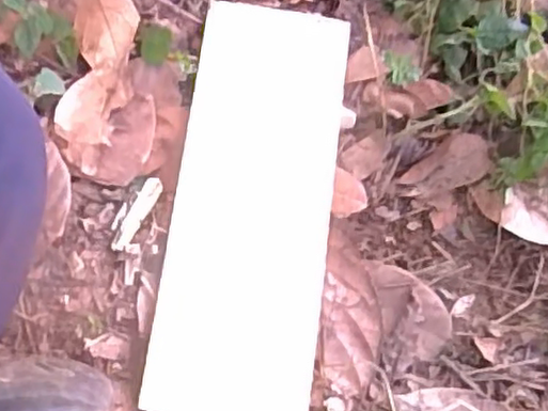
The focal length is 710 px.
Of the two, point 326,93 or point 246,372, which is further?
point 326,93

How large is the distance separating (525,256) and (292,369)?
0.187 metres

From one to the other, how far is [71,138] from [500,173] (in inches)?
12.24

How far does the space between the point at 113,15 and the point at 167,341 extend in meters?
0.248

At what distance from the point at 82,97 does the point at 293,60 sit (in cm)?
16.1

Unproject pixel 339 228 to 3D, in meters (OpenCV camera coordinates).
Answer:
(0.046, 0.017, 0.502)

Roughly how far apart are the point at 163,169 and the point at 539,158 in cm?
26.7

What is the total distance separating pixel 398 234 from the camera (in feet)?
1.691

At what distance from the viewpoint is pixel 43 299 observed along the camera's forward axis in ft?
1.549

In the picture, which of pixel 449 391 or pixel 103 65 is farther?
pixel 103 65

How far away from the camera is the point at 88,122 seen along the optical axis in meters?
0.512

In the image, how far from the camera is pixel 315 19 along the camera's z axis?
21.63 inches

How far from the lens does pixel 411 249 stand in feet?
1.676

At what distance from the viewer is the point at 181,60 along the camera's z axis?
1.707 feet

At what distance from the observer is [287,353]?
18.75 inches

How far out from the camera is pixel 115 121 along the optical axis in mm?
514

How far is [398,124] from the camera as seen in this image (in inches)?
21.26

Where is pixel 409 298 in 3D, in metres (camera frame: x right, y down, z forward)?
(0.093, 0.064, 0.486)

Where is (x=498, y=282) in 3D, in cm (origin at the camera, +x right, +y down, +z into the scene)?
(15.9, 5.5, 50.5)

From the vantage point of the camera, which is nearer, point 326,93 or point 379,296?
point 379,296

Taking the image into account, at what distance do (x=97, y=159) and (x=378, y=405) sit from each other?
0.848ft
